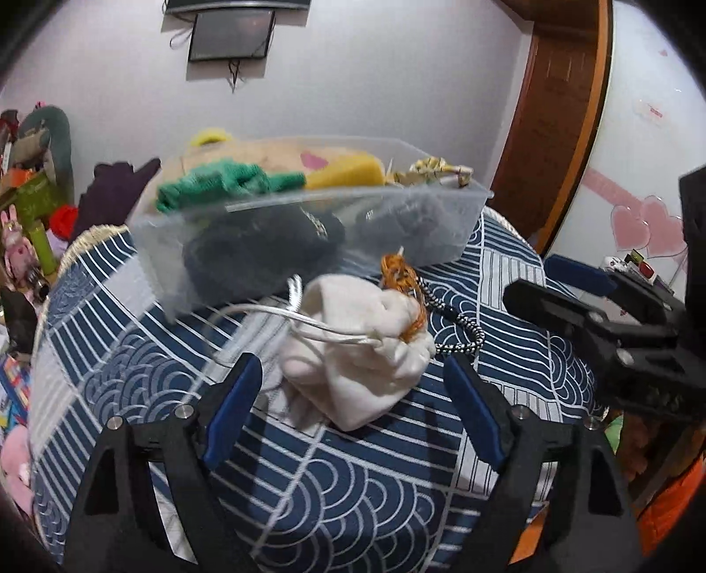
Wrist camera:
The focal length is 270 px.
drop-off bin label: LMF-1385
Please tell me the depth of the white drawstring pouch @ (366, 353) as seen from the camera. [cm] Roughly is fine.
10

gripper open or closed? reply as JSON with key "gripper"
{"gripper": "open"}

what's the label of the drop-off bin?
LMF-1385

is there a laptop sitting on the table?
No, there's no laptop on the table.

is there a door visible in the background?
yes, a brown one

